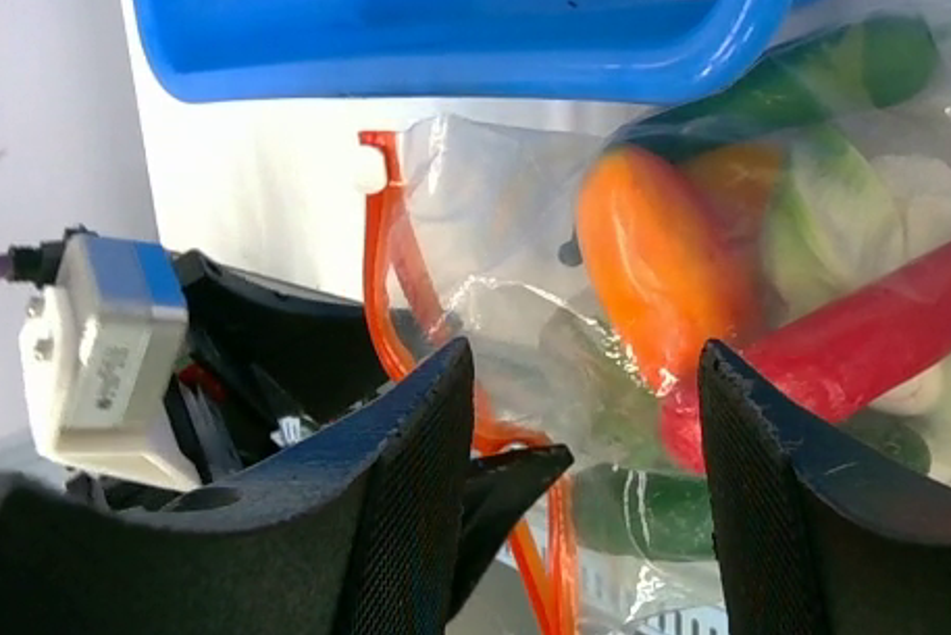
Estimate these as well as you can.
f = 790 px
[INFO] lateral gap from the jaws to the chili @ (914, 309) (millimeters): right by 94
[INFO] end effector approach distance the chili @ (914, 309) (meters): 0.04
